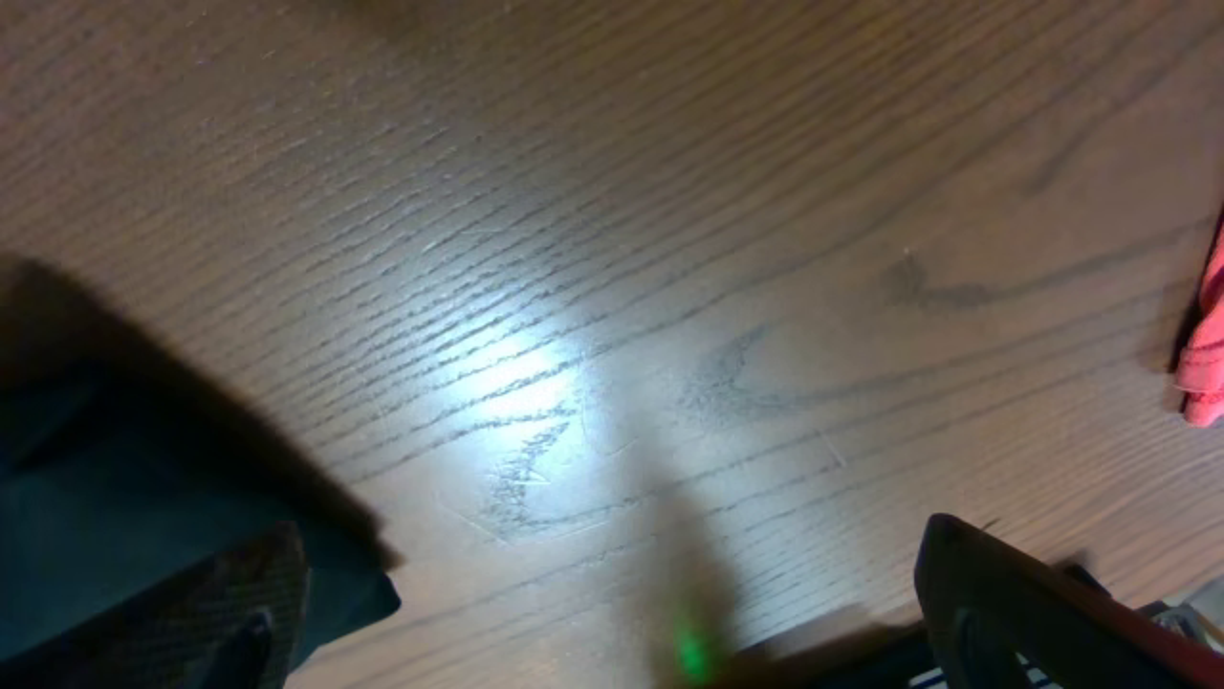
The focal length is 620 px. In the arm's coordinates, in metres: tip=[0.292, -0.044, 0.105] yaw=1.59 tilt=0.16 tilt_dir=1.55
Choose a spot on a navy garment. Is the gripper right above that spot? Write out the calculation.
Navy garment: pixel (138, 490)
Where the gripper would land: (551, 297)
Error right in the image ≈ -0.134 m
Error up in the image ≈ -0.054 m
Image right, in the arm's axes = (cos(yaw), sin(yaw)) = (cos(1.59), sin(1.59)) = (-0.019, 1.000)
Image up, in the arm's axes = (-sin(yaw), cos(yaw)) = (-1.000, -0.019)
Move = error right * image right + error up * image up = -0.134 * (-0.019, 1.000) + (-0.054) * (-1.000, -0.019) = (0.057, -0.133) m
Target = tip + move = (0.292, -0.044) + (0.057, -0.133) = (0.349, -0.177) m
Distance to move = sqrt(0.057^2 + (-0.133)^2) = 0.145 m
Lined up (within 0.02 m)? 0.145 >= 0.02, so no
